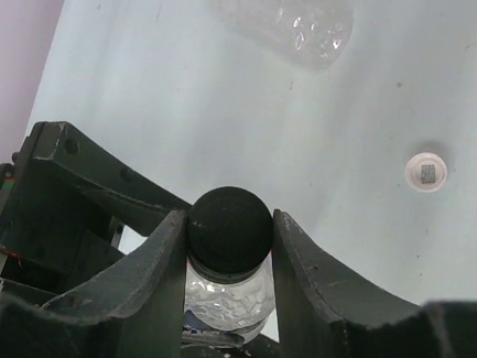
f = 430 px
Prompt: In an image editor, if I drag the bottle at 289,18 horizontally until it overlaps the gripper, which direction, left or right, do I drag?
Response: left

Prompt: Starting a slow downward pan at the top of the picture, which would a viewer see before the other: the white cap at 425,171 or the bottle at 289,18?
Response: the bottle

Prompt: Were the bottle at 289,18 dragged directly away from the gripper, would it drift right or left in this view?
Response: right

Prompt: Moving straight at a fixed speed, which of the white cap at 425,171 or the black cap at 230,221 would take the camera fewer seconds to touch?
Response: the black cap

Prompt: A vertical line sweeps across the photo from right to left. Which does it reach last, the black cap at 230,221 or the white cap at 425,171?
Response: the black cap

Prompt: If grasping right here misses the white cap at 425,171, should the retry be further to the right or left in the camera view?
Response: right

